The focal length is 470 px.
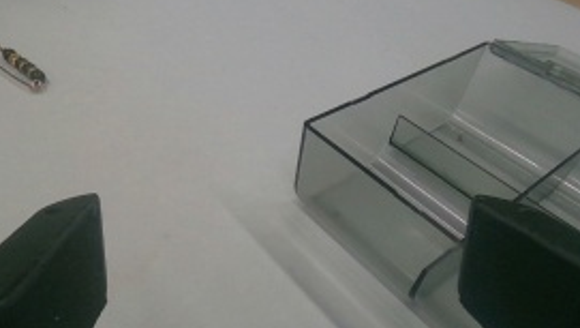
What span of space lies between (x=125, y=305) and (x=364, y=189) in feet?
0.298

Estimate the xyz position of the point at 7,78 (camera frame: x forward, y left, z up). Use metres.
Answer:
(0.240, 0.155, 0.048)

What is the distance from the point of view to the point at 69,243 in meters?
0.072

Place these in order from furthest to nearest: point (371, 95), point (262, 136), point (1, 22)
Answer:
point (1, 22) → point (262, 136) → point (371, 95)

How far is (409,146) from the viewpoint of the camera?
22.6 cm

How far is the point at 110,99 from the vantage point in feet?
0.785

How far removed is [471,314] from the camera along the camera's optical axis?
96mm

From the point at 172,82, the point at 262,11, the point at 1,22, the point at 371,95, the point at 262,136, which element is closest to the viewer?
the point at 371,95

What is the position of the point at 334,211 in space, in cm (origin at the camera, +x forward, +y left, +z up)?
(17.9, -1.6, -1.8)

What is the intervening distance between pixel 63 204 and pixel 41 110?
170mm

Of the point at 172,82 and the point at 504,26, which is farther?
the point at 504,26

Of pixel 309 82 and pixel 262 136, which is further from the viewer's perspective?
pixel 309 82

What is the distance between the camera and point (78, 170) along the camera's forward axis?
0.647ft

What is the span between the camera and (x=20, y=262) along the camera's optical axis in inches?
2.49

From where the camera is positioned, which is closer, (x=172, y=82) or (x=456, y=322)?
(x=456, y=322)

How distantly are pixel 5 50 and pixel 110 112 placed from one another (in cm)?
8.1

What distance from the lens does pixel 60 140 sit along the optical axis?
0.210 meters

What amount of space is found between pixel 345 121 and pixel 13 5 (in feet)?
0.845

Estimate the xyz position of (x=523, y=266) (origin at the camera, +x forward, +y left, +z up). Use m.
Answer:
(0.083, -0.039, -0.018)

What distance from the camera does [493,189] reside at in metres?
0.219

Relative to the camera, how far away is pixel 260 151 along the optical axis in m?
0.225

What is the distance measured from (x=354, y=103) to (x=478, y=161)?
87 millimetres

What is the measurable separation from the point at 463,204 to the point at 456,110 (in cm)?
6.6
